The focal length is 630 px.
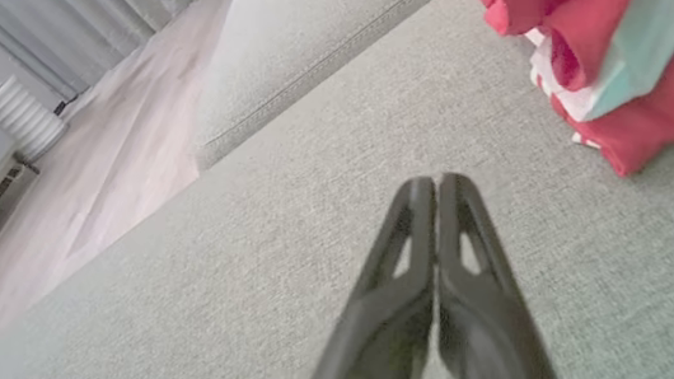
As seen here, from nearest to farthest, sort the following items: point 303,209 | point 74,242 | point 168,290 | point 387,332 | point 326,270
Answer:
point 387,332, point 326,270, point 303,209, point 168,290, point 74,242

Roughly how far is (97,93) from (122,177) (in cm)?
167.8

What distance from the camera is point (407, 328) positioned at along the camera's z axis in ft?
0.254

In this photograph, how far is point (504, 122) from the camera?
24.1 cm

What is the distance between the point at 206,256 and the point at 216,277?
0.093 ft

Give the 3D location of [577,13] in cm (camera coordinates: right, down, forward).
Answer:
(6.6, -4.9, 16.3)

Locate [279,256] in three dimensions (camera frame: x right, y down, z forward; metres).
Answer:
(-0.025, 0.029, 0.287)

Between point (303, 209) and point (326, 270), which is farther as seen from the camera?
point (303, 209)

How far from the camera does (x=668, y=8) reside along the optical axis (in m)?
0.169

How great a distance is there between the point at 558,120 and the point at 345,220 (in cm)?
9.9

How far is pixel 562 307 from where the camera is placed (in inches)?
6.79

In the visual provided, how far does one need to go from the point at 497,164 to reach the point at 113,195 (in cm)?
196.7

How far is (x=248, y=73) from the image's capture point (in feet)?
2.172

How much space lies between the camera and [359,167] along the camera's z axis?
29.2cm

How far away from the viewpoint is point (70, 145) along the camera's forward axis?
10.088ft

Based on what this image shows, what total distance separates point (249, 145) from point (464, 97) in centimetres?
20.3

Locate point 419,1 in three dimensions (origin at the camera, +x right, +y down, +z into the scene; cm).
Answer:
(7.5, -17.4, 56.5)

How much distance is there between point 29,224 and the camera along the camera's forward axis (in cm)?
251.7

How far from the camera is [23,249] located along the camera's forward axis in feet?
7.604

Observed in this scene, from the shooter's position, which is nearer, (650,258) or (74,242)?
(650,258)

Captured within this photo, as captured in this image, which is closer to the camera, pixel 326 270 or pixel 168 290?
pixel 326 270

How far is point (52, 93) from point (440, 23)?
4.126 meters

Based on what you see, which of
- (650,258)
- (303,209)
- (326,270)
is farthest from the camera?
(303,209)
